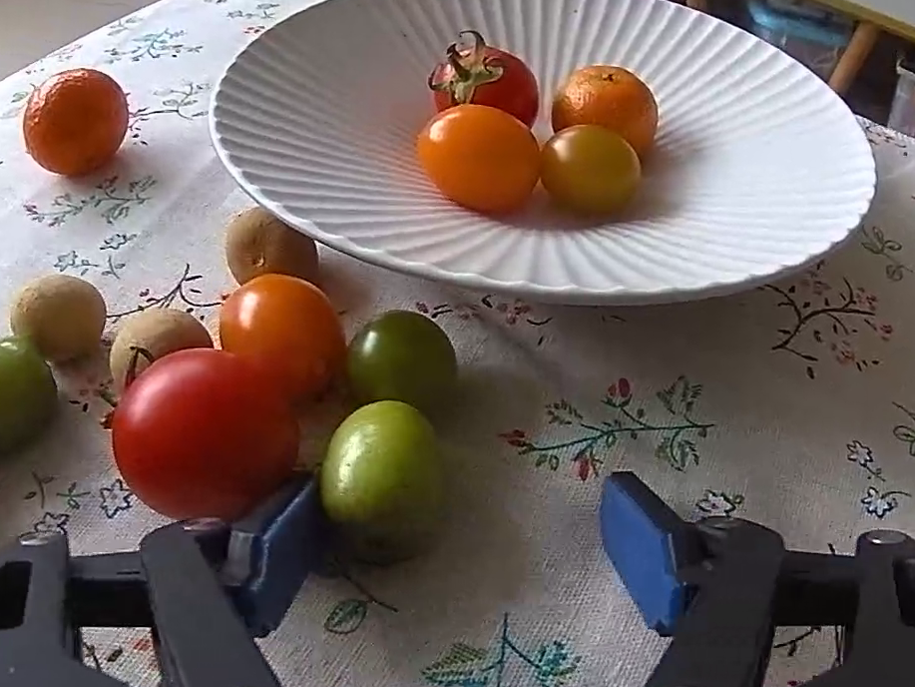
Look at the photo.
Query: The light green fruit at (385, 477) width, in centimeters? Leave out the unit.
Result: 2.5
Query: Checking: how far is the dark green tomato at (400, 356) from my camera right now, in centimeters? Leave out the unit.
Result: 16.7
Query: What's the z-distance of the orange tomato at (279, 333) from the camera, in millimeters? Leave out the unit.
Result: 168
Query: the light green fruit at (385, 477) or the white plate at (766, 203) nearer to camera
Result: light green fruit
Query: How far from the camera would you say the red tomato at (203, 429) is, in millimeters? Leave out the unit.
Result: 140
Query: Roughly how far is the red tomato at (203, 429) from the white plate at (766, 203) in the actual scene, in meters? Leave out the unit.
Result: 0.166
